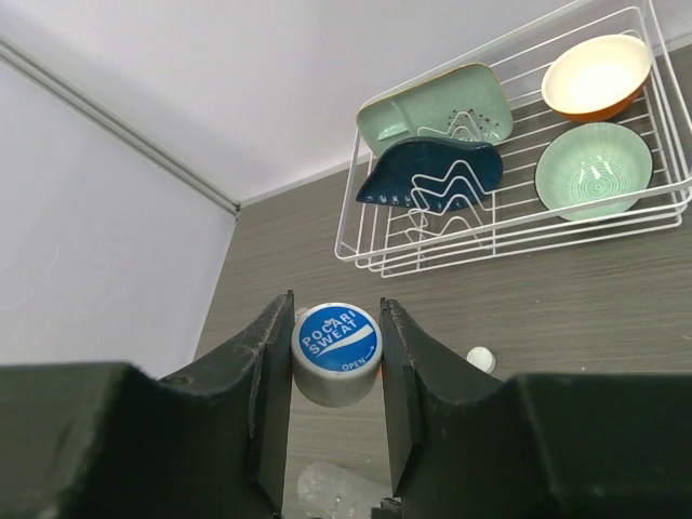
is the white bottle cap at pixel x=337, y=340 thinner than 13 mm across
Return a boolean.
False
